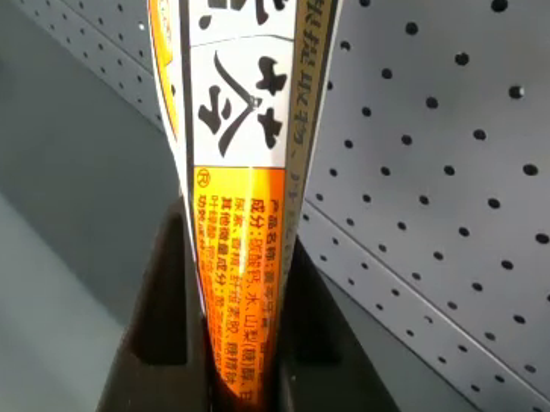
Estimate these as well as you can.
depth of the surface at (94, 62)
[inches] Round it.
18 inches.
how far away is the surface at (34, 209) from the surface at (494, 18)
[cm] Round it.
33 centimetres.
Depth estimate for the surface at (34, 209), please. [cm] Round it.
37 centimetres.
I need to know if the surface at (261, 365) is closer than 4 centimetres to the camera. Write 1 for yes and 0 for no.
0
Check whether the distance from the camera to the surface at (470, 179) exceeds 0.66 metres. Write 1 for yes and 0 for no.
0
